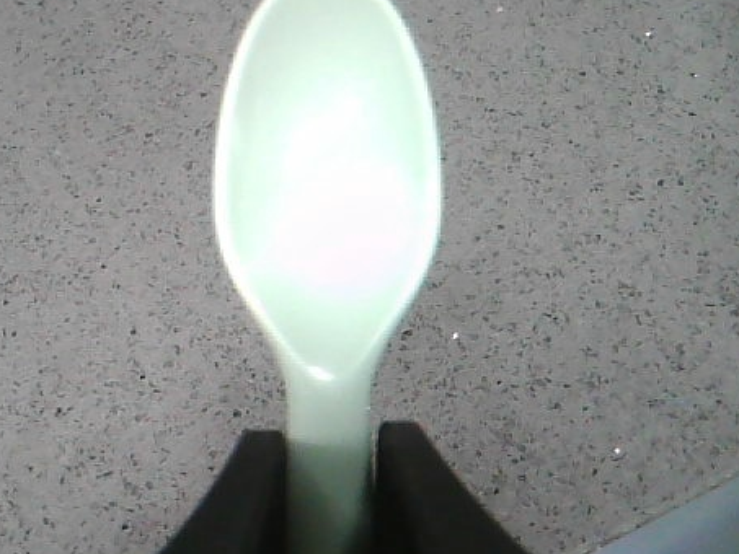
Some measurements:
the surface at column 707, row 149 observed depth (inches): 14.0
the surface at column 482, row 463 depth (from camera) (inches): 11.8
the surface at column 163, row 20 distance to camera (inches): 15.4
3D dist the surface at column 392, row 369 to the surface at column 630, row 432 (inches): 3.5
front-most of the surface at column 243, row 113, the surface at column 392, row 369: surface at column 243, row 113
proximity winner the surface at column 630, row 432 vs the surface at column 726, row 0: surface at column 630, row 432
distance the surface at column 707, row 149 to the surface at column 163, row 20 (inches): 10.1
